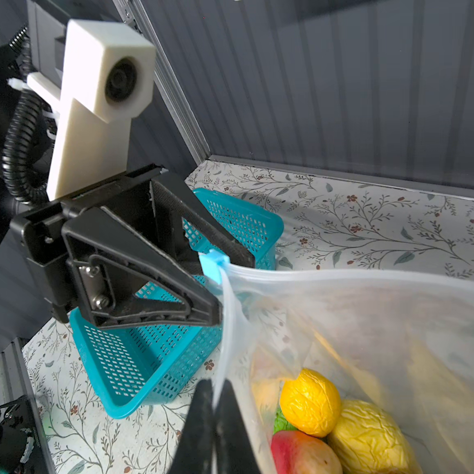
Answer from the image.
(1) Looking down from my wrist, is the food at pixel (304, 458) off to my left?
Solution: No.
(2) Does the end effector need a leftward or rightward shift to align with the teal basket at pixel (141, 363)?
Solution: The answer is left.
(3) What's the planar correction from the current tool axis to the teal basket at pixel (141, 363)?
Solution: Move 12.9 cm left and 31.9 cm down.
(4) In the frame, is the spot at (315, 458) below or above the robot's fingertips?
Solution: The spot at (315, 458) appears below the robot's fingertips in the frame.
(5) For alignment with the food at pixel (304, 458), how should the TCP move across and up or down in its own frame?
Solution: Shift 7.5 cm right and 16.7 cm down.
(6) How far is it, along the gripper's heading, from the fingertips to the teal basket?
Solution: I'd say 28.5 cm.
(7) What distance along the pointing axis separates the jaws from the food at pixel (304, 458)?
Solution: Around 6.4 cm forward.
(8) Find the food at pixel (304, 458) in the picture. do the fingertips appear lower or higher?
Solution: In the picture, the fingertips appear higher than the food at pixel (304, 458).
